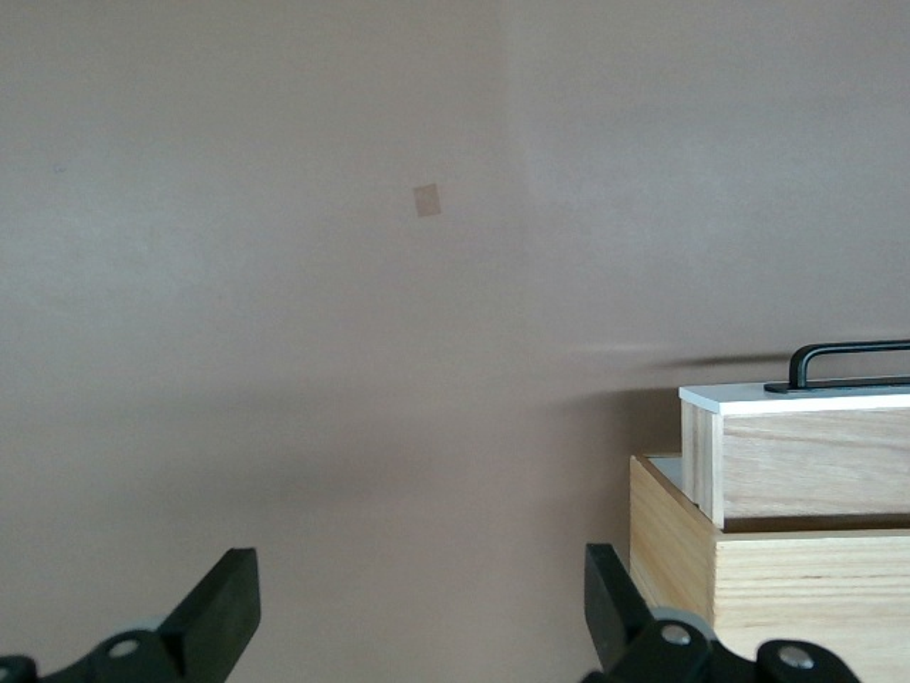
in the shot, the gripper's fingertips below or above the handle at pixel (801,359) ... below
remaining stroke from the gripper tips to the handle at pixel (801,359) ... 30.6 centimeters
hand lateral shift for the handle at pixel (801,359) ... 30.1 centimeters to the right
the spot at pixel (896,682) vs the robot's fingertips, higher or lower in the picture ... lower
